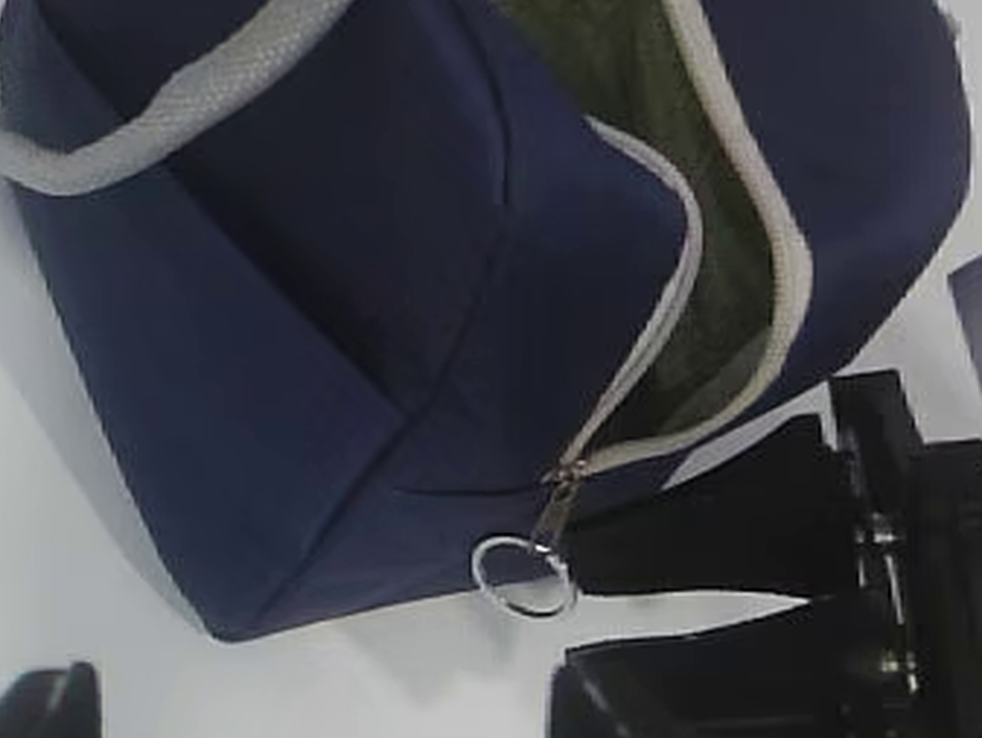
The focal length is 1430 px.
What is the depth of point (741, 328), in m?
0.320
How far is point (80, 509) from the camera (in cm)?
41.6
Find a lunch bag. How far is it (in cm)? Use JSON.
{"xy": [470, 115], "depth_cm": 26.3}
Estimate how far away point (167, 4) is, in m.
0.325
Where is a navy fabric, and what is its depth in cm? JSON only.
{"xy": [348, 322], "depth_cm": 31.7}
